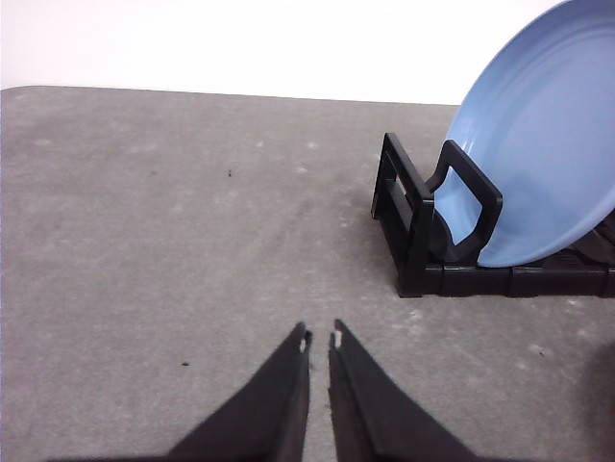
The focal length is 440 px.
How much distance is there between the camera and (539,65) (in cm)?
35.4

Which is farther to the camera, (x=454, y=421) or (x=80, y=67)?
(x=80, y=67)

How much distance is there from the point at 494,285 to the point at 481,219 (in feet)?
0.166

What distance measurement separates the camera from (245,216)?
0.393 metres

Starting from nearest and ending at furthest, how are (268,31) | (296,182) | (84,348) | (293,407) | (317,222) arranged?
(293,407) → (84,348) → (317,222) → (296,182) → (268,31)

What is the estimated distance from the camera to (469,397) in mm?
247

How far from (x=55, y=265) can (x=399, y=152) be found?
10.61 inches

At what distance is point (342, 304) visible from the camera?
0.304 m

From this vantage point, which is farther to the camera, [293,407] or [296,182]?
[296,182]

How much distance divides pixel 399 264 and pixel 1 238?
31.0cm

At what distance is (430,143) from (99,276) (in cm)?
42.9

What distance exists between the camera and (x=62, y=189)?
41.2cm

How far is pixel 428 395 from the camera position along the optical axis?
247 millimetres

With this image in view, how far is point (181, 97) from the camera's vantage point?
669 millimetres

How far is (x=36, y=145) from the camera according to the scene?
487mm

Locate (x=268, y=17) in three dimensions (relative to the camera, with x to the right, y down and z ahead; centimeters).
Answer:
(-7.6, -31.2, 64.5)

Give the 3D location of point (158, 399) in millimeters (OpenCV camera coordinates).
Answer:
(-86, 89, 232)

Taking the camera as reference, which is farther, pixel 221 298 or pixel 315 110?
pixel 315 110

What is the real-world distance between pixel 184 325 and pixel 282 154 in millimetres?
284

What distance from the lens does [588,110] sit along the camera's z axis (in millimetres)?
298

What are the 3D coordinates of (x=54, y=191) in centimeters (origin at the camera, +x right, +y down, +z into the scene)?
(-24.6, -3.6, 40.7)

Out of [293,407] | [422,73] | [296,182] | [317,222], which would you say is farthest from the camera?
[422,73]

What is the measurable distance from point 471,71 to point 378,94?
15.1 centimetres
